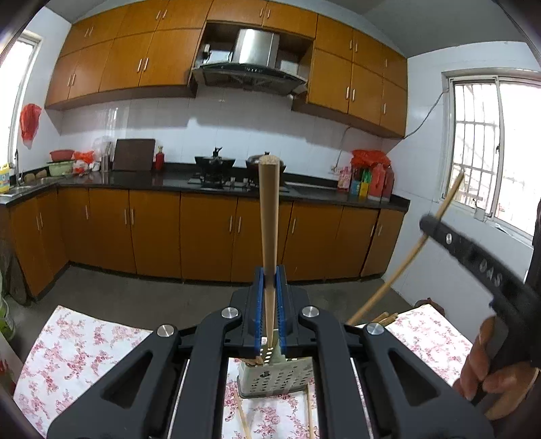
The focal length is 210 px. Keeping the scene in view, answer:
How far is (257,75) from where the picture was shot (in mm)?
1218

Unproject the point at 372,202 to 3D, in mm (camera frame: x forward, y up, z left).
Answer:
(1661, 146, -898)

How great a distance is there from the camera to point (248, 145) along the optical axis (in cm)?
177.2

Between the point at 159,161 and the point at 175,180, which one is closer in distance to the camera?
the point at 175,180

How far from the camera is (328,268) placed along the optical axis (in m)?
1.696

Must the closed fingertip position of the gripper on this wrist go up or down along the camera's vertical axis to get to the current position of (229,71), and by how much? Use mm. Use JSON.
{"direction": "up", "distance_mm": 1071}

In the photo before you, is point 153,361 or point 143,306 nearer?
point 153,361

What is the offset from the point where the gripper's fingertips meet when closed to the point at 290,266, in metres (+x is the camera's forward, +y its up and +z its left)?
(1.475, -0.332, -0.161)

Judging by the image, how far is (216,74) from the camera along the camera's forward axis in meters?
1.233

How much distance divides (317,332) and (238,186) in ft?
4.605

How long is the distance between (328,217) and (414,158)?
1.104m

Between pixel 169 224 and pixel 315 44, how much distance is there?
5.935 ft

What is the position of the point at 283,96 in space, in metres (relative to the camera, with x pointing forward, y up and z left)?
(1.686, 1.138, -0.124)

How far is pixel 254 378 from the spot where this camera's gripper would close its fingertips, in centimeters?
23.0

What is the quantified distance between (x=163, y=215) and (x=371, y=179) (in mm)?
1803

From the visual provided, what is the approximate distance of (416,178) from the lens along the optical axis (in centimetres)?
157.6

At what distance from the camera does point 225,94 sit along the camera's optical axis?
1.580m

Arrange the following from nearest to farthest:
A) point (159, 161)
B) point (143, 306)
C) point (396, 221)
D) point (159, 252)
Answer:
point (143, 306)
point (159, 252)
point (159, 161)
point (396, 221)

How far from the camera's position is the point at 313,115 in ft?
5.902

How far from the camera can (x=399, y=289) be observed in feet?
5.528

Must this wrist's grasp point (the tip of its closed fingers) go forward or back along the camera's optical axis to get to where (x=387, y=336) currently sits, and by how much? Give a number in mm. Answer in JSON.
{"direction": "back", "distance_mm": 70}

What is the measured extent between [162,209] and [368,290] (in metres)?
1.842

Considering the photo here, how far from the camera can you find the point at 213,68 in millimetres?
1130

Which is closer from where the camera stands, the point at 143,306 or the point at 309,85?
the point at 143,306

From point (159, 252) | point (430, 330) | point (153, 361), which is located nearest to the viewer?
point (153, 361)

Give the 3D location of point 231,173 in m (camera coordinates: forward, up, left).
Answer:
(1.633, 0.369, 0.311)

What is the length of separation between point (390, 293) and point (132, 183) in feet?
7.751
